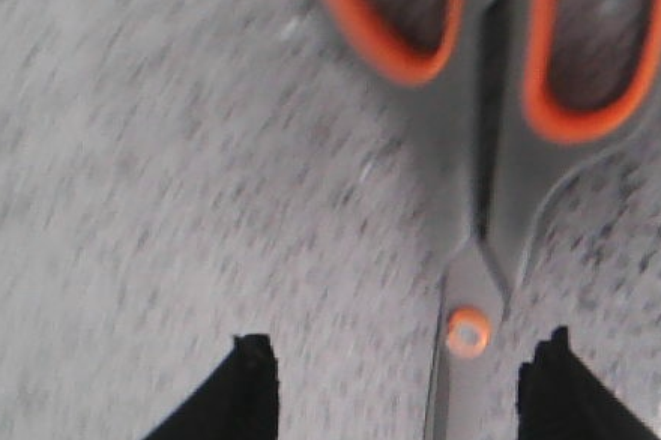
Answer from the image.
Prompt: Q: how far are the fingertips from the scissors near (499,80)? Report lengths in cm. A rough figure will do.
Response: 7 cm.

